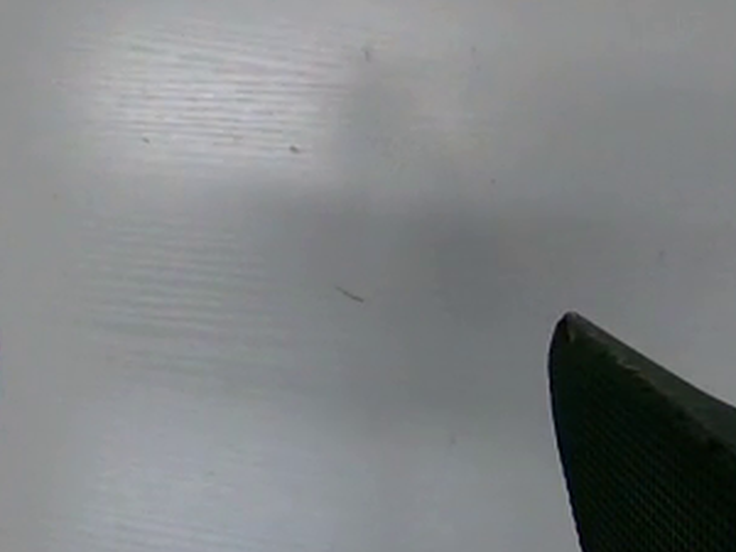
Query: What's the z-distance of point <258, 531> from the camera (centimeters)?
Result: 37.6 cm
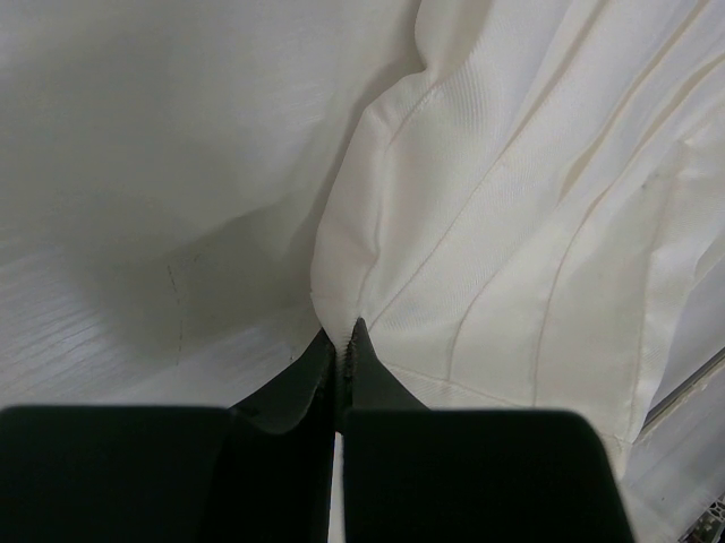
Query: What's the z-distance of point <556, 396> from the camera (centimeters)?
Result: 28.2 cm
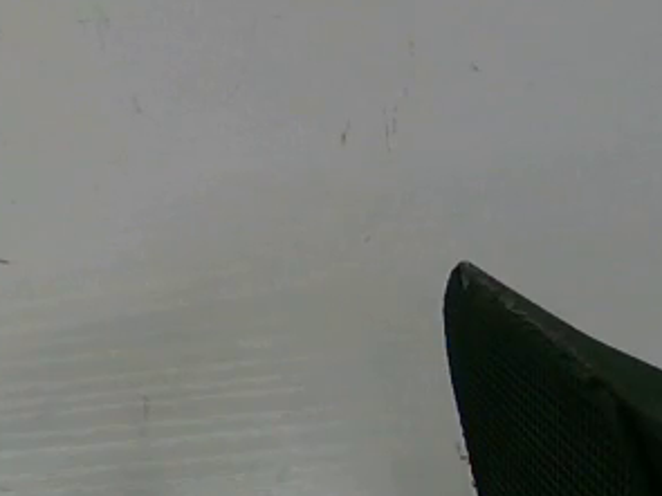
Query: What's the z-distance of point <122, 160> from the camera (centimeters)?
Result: 26.5 cm
